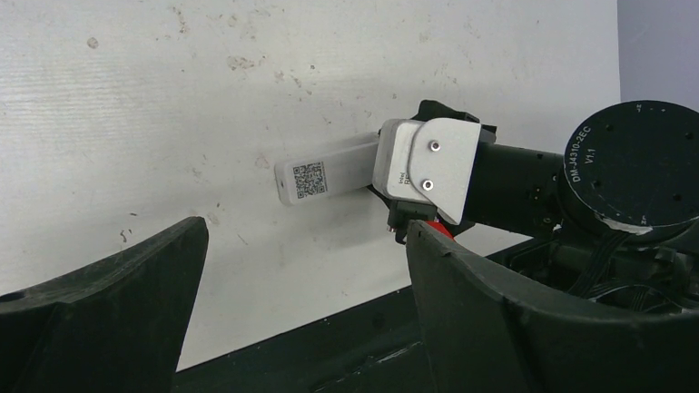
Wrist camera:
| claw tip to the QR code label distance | 172mm. |
